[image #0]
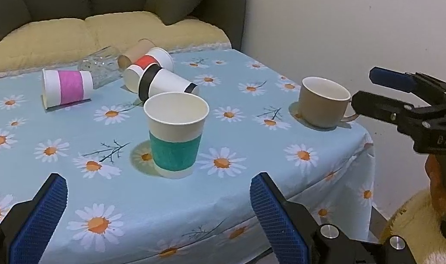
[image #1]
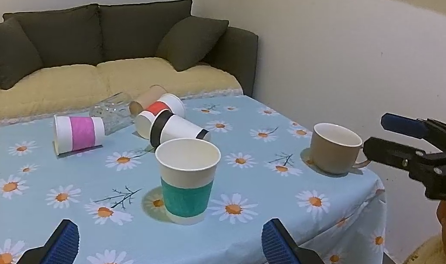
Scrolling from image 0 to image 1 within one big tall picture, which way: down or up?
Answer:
Up.
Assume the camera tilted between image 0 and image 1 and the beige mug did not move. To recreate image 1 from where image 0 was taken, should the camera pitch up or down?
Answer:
Up.
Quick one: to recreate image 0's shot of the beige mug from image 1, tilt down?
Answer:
Yes.
